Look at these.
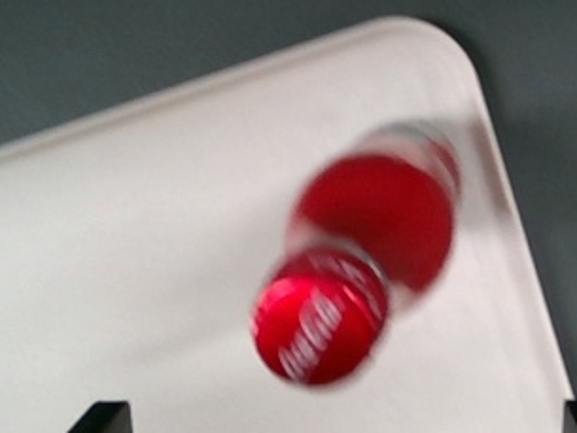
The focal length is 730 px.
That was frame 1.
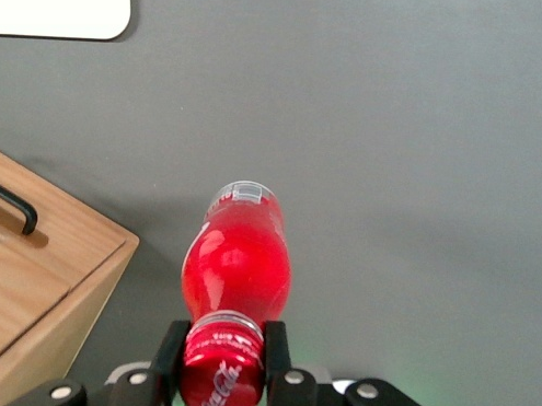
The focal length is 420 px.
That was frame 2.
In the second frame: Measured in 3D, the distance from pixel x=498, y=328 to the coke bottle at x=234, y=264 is 568 millimeters.
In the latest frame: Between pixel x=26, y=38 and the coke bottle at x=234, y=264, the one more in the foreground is the coke bottle at x=234, y=264.
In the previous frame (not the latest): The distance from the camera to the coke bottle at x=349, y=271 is 190 millimeters.
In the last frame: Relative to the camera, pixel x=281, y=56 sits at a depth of 508 millimeters.
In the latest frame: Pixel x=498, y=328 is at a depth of 608 millimeters.
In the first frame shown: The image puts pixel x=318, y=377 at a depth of 194 millimeters.
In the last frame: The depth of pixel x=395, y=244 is 577 millimeters.
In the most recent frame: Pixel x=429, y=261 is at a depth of 581 millimeters.
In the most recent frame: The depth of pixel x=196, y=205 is 576 millimeters.
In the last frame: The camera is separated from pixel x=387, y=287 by 598 millimeters.
